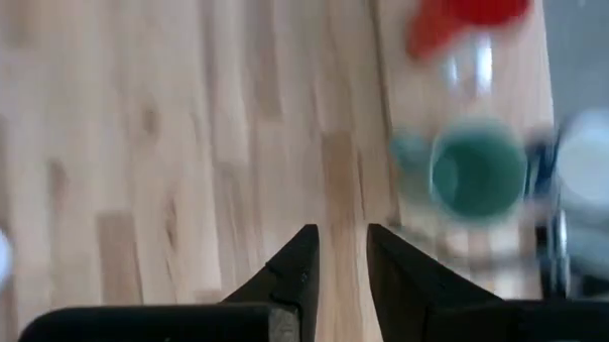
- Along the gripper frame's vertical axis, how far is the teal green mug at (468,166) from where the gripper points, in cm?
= 4.0 down
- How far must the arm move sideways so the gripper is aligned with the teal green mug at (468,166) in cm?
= 13.7 right
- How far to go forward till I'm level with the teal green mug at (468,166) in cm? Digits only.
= 20.4
